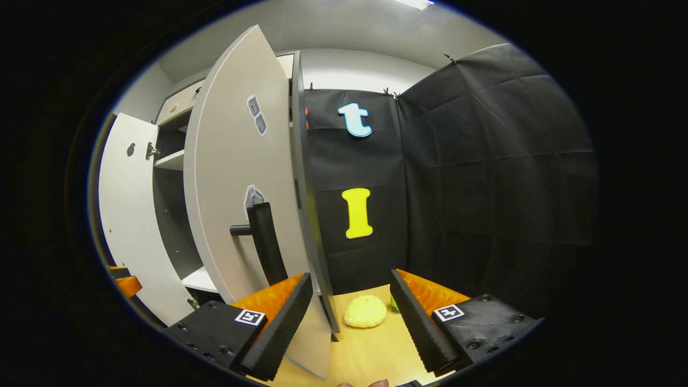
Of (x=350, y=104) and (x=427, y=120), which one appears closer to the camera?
(x=427, y=120)

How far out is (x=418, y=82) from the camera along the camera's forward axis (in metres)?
0.729

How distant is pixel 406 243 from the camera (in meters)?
1.033

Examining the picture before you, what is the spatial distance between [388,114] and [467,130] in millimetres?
596

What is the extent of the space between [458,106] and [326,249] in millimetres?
1068

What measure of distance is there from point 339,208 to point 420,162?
0.542 metres

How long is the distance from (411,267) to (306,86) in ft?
5.052

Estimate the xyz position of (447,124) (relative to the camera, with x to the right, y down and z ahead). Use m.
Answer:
(0.494, -0.398, 0.654)

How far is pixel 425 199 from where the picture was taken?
0.880 meters

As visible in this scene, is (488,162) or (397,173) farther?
(397,173)

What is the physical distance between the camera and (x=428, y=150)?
81.5 cm

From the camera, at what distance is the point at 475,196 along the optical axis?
0.582m

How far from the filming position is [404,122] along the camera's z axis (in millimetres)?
952

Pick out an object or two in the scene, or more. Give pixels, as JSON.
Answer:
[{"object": "dark bar handle", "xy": [266, 244]}]

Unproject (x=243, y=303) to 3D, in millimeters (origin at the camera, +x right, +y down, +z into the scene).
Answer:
(-67, 78, 77)

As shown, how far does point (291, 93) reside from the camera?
31.9 cm

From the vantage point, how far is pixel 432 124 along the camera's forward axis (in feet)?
2.445
